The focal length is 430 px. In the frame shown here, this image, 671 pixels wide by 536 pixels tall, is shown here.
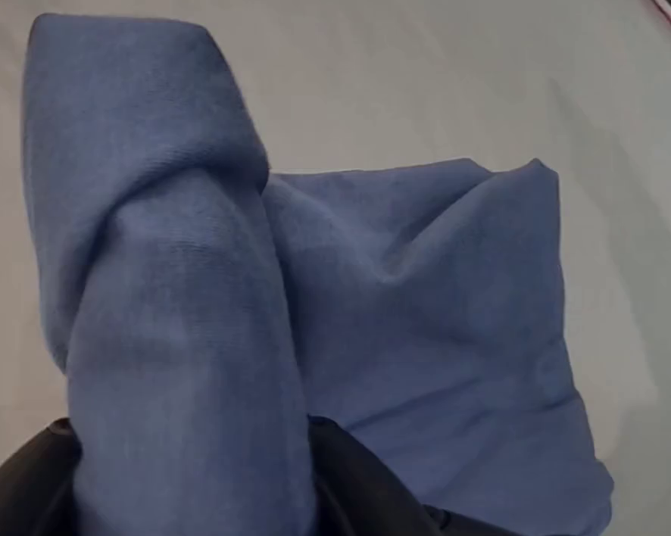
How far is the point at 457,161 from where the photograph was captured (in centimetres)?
22.2

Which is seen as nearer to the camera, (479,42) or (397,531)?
(397,531)

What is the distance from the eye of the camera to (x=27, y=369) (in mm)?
122

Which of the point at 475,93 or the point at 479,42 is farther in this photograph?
the point at 479,42

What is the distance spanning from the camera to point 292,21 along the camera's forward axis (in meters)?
0.231

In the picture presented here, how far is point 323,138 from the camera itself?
0.202m

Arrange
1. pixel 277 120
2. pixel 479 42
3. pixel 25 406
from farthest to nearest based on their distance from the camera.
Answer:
1. pixel 479 42
2. pixel 277 120
3. pixel 25 406

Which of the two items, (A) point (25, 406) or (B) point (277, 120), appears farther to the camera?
(B) point (277, 120)

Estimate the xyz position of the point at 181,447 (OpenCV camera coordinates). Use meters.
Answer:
(-0.024, 0.031, 0.066)

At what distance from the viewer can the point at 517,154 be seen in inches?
9.88

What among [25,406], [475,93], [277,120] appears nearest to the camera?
[25,406]

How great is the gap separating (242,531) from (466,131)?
0.233m

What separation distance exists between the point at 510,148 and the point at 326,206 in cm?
14.0

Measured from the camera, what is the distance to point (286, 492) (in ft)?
0.244

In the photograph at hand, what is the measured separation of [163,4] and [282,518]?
0.256 m

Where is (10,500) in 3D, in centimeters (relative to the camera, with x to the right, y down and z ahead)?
(-5.2, 4.4, 5.4)

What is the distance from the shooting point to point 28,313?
0.419ft

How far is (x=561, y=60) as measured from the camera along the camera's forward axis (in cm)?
33.2

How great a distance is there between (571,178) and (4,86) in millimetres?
339

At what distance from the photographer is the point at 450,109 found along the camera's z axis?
24.4 centimetres

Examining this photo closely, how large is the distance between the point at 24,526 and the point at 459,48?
0.331 metres

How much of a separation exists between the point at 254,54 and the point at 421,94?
3.91 inches

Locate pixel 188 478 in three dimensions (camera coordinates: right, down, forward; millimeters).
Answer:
(-22, 36, 65)
